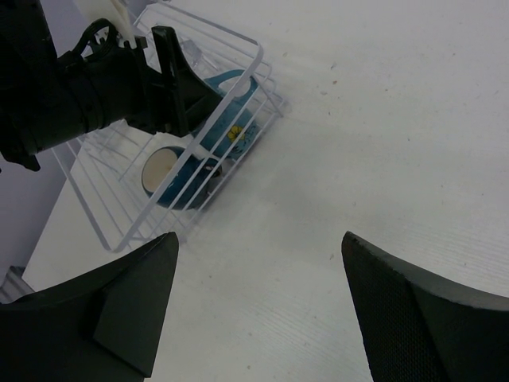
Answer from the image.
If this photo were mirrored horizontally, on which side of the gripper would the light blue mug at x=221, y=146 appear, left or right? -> Right
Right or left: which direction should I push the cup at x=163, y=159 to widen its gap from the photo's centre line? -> Left
